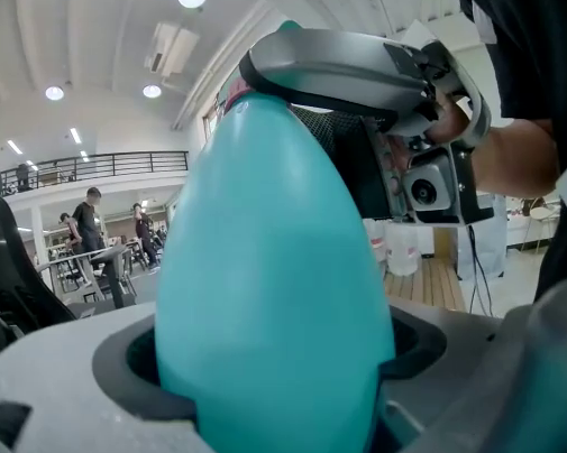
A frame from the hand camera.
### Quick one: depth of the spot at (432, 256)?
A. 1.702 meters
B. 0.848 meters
A. 1.702 meters

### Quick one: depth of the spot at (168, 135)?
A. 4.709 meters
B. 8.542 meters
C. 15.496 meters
A. 4.709 meters

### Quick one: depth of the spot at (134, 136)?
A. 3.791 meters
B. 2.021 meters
A. 3.791 meters

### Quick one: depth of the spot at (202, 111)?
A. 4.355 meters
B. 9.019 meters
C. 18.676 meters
A. 4.355 meters

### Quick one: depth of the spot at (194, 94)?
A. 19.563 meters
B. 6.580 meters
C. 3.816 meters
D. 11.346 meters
C. 3.816 meters

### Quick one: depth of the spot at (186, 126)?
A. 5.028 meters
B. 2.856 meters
A. 5.028 meters

